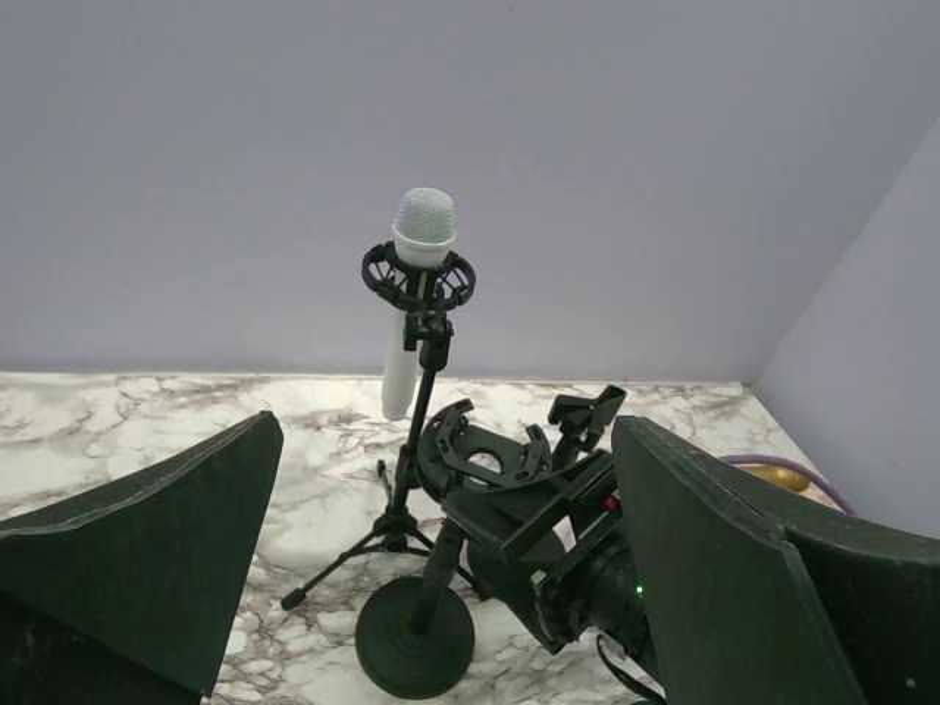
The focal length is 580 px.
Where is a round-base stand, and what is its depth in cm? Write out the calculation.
Position in the image: (414, 639)
Edge pixels: (359, 615), (468, 662)
Size in the image = sqrt((468 - 359)^2 + (662 - 615)^2) = 119 px
Actual size: about 10.7 cm
Distance = focal length * actual size / size in the image = 580 * 10.7 / 119 = 52.2 cm
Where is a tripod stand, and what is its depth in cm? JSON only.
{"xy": [400, 514], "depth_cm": 54.3}
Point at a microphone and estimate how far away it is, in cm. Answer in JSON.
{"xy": [426, 221], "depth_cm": 43.5}
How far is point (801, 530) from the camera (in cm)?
7.2
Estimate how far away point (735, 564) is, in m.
0.080
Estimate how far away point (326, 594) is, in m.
0.543
